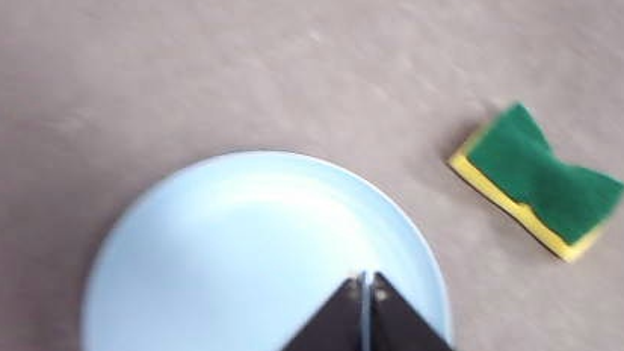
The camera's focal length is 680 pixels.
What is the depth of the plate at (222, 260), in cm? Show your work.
Physical size ≈ 19.9 cm
Edge pixels: (82, 330), (411, 222)
Apparent size = √((411 − 82)² + (330 − 222)²) = 346 px
Depth = focal length × physical size ÷ apparent size = 680 × 19.9 ÷ 346 = 39.1 cm
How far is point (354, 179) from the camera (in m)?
0.441
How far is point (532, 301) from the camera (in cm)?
45.2
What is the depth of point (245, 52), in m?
0.504
